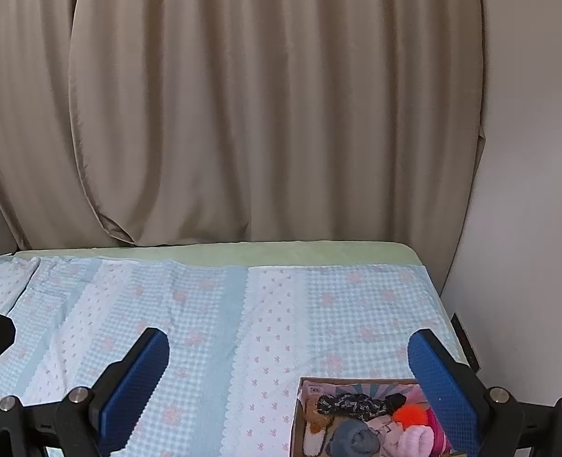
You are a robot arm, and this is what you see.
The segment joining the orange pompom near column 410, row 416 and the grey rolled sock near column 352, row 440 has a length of 5 inches.
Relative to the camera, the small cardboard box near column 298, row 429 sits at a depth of 16 inches.
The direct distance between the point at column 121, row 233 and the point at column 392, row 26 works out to 47 inches.
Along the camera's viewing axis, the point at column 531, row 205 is 20 inches out.
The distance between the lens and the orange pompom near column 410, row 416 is 16 inches.
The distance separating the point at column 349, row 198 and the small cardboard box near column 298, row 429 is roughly 30 inches.
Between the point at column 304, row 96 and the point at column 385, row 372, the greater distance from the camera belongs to the point at column 304, row 96.
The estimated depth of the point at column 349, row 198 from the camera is 39 inches.
